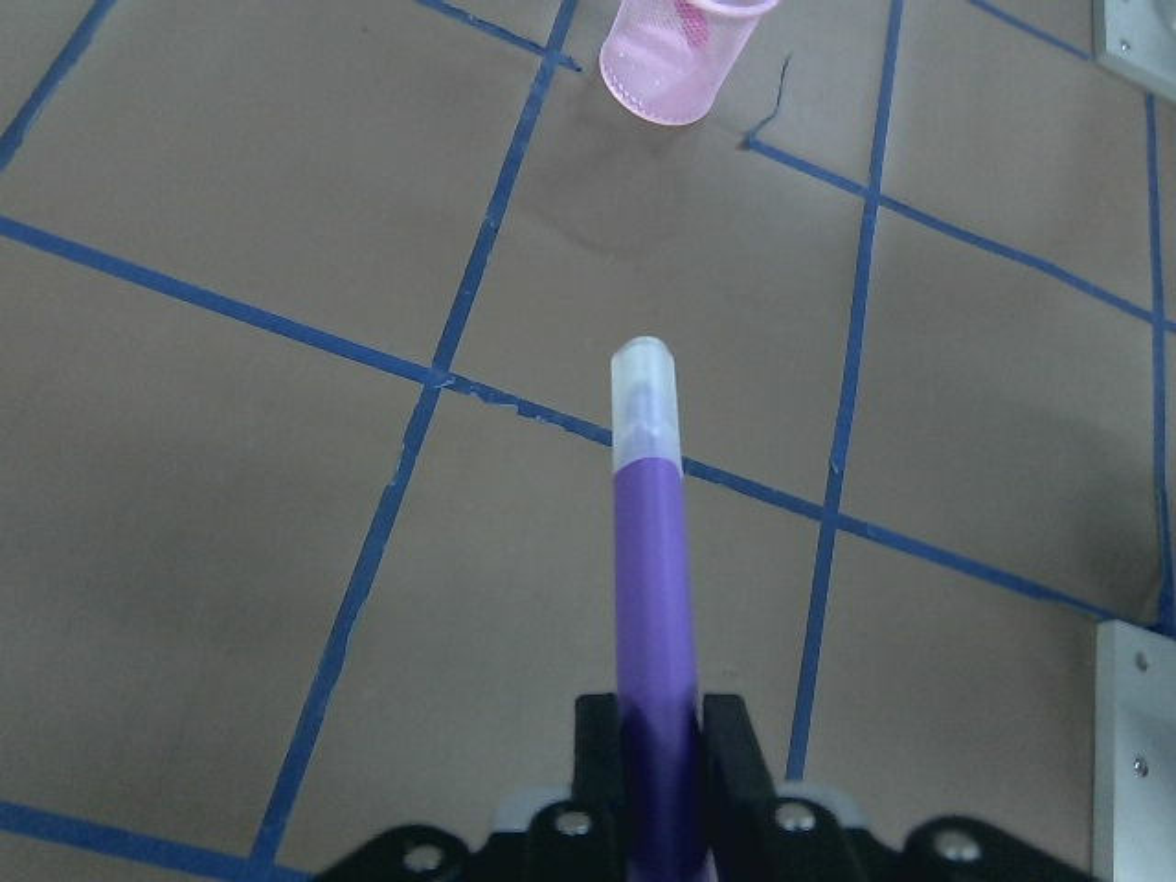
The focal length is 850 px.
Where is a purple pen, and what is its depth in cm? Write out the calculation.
Position in the image: (655, 609)
Edge pixels: (616, 612), (691, 607)
Span in the image = √((691 − 616)² + (612 − 607)²) = 75 px
Physical span ≈ 1.5 cm
Distance = focal length × physical span / span in the image = 850 × 1.5 / 75 = 17.0 cm
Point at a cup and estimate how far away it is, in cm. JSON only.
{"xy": [680, 56], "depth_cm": 50.0}
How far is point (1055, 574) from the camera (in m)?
0.55
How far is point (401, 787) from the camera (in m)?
0.39
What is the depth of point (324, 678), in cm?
39.7
